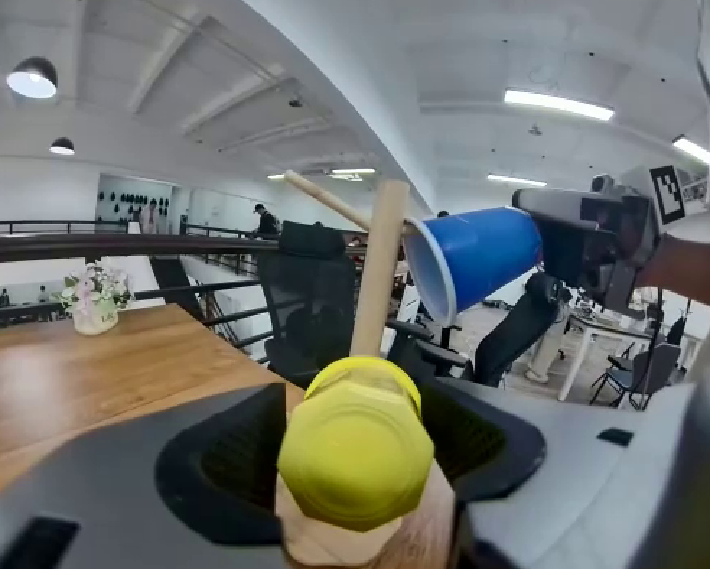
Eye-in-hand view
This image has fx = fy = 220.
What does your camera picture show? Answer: It shows a yellow object with a wooden stick between gripper fingers, a blue cup held by another gripper, and an office-like space with chairs and a wooden table behind them.
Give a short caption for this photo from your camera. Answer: Gripper in an open workspace
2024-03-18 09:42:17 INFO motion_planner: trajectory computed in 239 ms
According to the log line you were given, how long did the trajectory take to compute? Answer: The trajectory took 239 ms to compute.
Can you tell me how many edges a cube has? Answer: A cube has 12 edges.
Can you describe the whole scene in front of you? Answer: You are in a bright, white-walled indoor space with a high ceiling, hanging lamps and railings. A wooden table with a small pot of flowers is on the left, and black office chairs stand behind the grippers. In the foreground there is a yellow object near wooden sticks, and a second gripper holds a blue cup.
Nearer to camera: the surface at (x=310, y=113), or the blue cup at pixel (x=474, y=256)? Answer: The blue cup at pixel (x=474, y=256)
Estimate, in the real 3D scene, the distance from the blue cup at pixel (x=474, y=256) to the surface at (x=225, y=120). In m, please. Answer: 5.83 m
